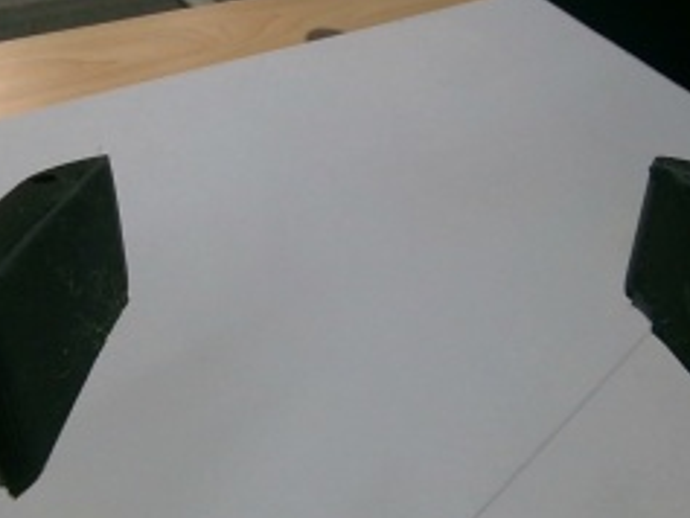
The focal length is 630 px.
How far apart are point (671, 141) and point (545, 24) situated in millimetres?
174

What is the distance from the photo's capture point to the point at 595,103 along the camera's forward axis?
0.517m

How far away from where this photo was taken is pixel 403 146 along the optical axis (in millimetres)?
401

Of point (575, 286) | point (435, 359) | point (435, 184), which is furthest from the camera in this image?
point (435, 184)

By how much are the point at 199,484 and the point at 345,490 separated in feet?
0.177

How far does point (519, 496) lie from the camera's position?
0.257 meters

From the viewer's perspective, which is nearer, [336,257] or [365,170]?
[336,257]

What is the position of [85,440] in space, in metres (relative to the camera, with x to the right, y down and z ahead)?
(-0.093, 0.065, 0.224)

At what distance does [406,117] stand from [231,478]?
0.276 m

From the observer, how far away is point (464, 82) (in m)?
0.482

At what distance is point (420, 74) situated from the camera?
47.3 centimetres

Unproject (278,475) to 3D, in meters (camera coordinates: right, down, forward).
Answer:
(-0.025, 0.081, 0.235)

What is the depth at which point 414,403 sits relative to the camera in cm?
27.3

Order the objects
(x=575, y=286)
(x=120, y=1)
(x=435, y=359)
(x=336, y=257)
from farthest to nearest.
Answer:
(x=120, y=1), (x=575, y=286), (x=336, y=257), (x=435, y=359)

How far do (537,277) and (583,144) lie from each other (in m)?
0.168

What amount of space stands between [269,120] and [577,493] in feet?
0.853

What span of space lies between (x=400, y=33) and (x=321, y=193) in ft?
0.738

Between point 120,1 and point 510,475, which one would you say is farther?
point 120,1

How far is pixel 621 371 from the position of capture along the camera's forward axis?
1.050 ft

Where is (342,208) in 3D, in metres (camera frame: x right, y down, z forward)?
(-0.002, -0.028, 0.346)

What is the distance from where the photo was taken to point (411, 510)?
240 mm

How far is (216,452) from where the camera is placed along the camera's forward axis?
235 mm

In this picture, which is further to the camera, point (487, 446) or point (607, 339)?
point (607, 339)
